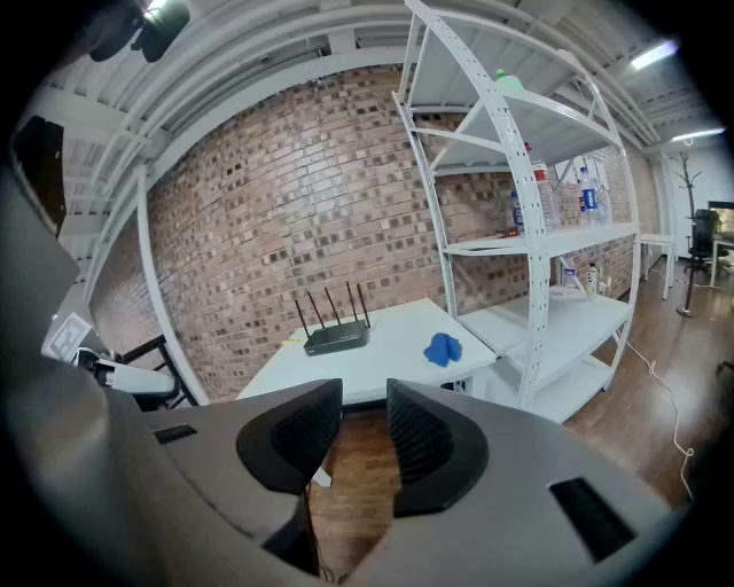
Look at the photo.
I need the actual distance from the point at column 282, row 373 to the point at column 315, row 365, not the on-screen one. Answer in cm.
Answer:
Approx. 13.5 cm.
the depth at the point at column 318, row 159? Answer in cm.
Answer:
Approx. 84.9 cm.
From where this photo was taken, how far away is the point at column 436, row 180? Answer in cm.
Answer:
Approx. 85.2 cm.
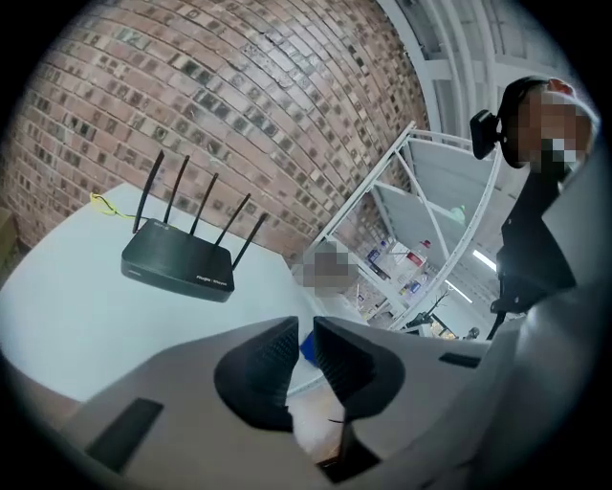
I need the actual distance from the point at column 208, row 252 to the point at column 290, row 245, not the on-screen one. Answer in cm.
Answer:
Approx. 52.3 cm.
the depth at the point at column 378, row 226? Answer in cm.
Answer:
Approx. 120.7 cm.
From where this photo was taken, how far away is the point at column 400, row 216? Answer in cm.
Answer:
Approx. 92.9 cm.
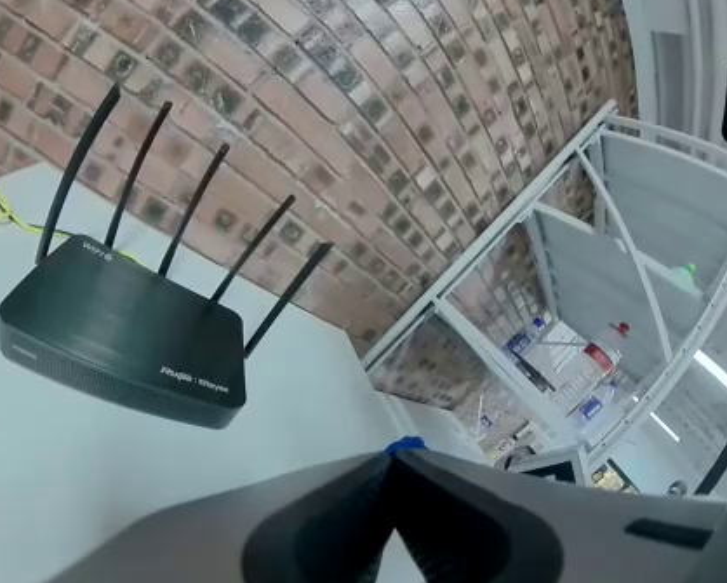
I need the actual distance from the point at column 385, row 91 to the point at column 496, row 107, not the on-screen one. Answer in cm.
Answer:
Approx. 32.8 cm.
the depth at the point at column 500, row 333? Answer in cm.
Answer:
Approx. 118.6 cm.
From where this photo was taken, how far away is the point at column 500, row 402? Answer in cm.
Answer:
Approx. 181.7 cm.
